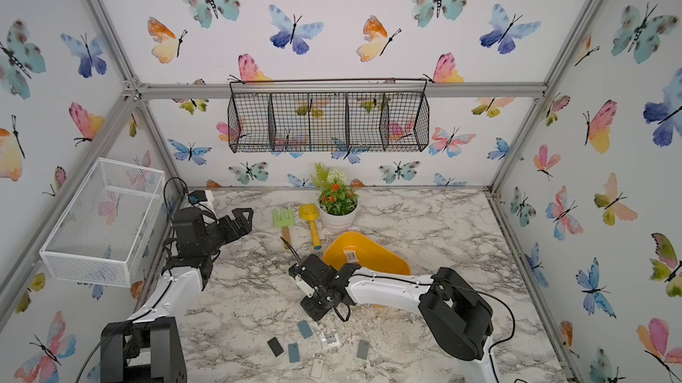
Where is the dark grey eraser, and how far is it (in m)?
(275, 346), 0.868 m
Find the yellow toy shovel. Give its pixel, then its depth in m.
(310, 212), 1.136 m
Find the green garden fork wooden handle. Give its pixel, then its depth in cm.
(282, 220), 113.7 cm
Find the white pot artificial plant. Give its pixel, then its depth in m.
(337, 202), 0.986 m
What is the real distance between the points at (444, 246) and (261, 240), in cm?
60.0
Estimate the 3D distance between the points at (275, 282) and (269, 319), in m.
0.114
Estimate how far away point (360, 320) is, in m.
0.917
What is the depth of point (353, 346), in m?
0.870
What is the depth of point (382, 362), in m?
0.845
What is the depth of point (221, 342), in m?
0.879
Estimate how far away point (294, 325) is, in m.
0.904
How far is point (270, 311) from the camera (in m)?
0.932
